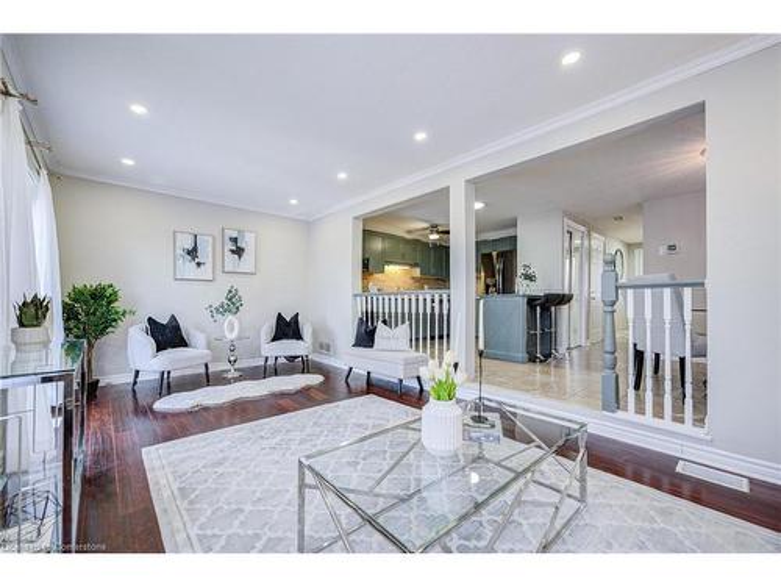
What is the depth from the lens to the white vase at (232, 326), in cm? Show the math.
Opposite edges: (231, 315), (231, 340)
True span parallel to the image plane ~ 33.5 cm
Span in pixels = 340 - 315 = 25 px
Focal length ~ 320 px
Depth = focal length * true span / span in pixels = 320 * 33.5 / 25 = 428.8 cm
